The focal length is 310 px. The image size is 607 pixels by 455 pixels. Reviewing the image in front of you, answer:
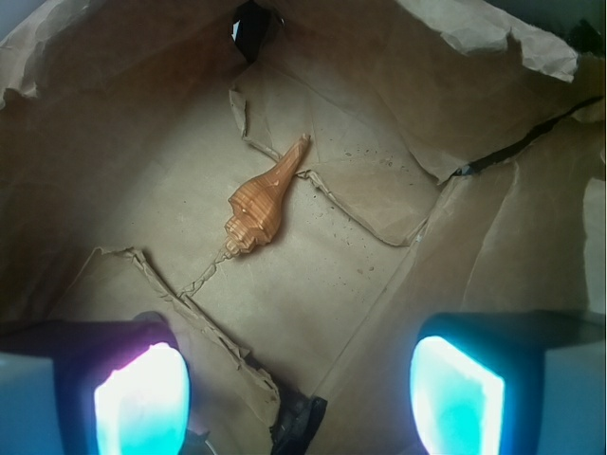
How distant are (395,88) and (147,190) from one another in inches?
6.28

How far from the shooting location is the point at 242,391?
17.1cm

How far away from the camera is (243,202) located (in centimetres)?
17.0

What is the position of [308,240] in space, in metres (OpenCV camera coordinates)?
(0.012, 0.005, 0.190)

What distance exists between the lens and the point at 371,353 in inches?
6.73

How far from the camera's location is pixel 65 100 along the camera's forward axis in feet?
0.474

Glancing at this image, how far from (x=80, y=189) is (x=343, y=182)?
15.8 centimetres

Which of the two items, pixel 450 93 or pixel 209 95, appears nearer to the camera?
pixel 450 93

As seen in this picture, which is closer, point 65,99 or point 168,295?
point 65,99

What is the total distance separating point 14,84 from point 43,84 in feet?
0.040

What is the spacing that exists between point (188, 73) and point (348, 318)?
17.7 cm

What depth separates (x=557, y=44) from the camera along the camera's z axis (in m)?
0.073

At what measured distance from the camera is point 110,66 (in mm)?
148

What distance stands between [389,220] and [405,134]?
51 mm

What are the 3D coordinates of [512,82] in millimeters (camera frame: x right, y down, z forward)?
(83, -55, 108)

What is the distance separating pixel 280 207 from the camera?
0.596ft

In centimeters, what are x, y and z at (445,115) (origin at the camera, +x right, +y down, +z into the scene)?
(7.5, -5.6, 14.6)

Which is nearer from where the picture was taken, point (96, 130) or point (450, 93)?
point (450, 93)

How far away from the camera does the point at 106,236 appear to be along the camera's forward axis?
19.6 centimetres

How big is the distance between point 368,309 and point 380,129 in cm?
11.2

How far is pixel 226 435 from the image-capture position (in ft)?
0.547
